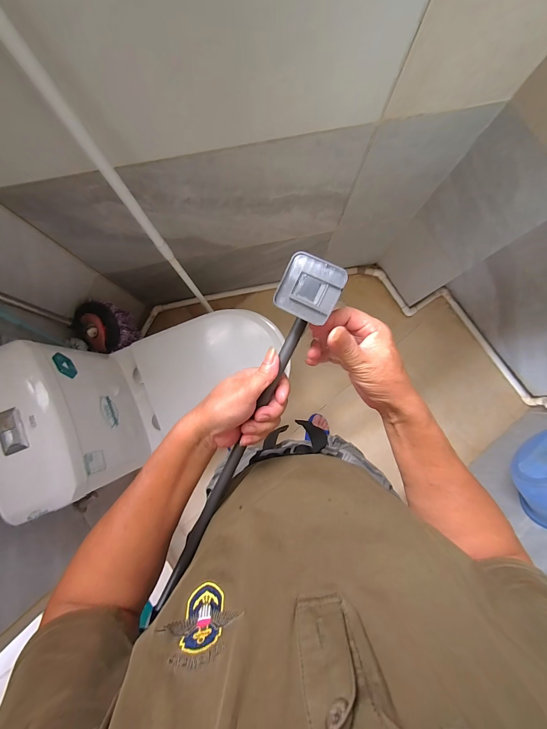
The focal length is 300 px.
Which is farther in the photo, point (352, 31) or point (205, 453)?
point (352, 31)

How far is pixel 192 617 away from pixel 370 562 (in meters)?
0.144

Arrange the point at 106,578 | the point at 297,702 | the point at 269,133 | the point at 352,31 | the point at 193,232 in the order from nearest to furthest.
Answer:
1. the point at 297,702
2. the point at 106,578
3. the point at 352,31
4. the point at 269,133
5. the point at 193,232

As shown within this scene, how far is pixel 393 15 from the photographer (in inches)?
17.52

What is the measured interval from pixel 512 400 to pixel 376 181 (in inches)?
48.03

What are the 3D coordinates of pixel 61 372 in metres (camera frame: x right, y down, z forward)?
(-0.476, 0.018, 0.672)

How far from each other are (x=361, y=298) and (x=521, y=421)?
0.915m

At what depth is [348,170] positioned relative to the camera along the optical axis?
757 millimetres

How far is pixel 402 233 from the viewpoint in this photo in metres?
1.141

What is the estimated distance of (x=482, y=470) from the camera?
4.039 ft

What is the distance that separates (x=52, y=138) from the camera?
594 mm

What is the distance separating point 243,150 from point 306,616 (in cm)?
75.1

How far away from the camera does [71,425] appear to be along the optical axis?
0.630 meters

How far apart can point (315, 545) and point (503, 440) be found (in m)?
1.486

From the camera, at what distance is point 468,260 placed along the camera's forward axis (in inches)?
37.52

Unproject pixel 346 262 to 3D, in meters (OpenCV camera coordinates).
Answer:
(0.309, -0.437, 1.275)

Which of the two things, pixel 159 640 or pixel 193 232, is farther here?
pixel 193 232

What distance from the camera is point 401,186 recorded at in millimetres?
874

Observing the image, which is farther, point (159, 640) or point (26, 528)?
point (26, 528)

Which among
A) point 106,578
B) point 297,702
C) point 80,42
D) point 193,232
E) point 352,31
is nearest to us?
point 297,702

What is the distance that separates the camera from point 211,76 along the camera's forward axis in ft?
1.624

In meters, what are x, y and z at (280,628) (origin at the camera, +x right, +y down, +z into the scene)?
(0.005, 0.181, 0.205)

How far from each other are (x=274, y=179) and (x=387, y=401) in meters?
0.640
